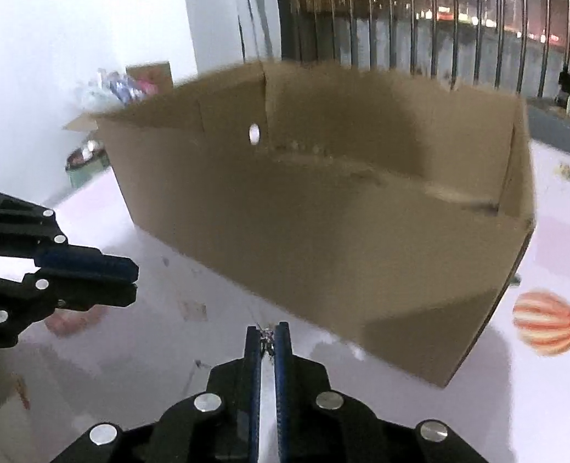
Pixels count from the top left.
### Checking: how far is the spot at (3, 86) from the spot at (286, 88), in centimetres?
136.9 cm

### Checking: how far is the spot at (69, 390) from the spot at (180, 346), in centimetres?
8.3 cm

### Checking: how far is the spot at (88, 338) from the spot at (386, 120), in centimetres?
32.2 cm

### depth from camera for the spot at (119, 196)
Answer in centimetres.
34.8 cm

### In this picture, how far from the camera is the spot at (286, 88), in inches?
14.3 in

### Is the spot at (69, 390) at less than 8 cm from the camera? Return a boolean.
false

